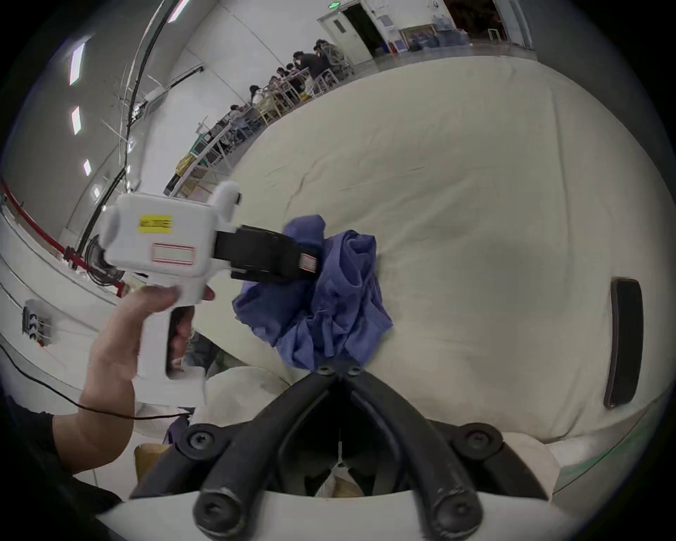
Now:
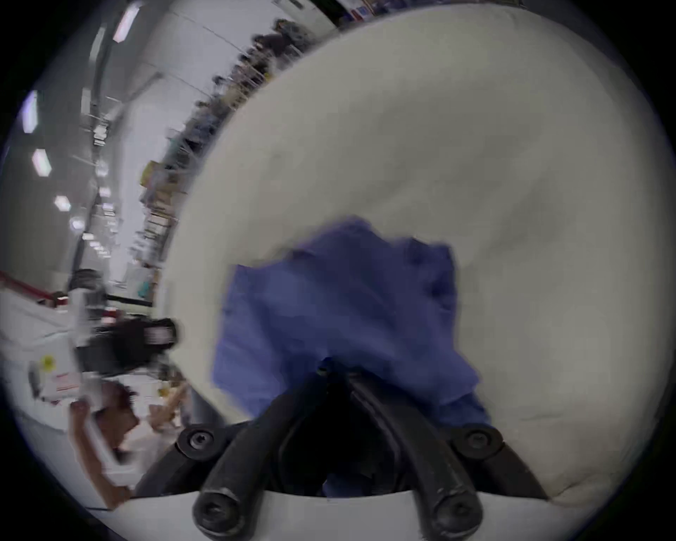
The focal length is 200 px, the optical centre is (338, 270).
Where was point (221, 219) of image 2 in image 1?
[255, 216]
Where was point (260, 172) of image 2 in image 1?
[291, 189]
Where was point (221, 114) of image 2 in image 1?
[252, 122]
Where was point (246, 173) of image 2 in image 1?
[280, 187]
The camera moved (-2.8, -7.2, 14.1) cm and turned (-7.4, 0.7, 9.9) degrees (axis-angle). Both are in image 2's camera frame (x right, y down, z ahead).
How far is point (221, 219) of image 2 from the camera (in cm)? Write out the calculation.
Match in image 1: (255, 216)
Lens distortion: too large to triangulate
Depth ≈ 37.5 cm
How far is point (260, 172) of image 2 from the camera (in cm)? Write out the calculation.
Match in image 1: (291, 189)
Lens distortion: too large to triangulate
Depth ≈ 32.7 cm
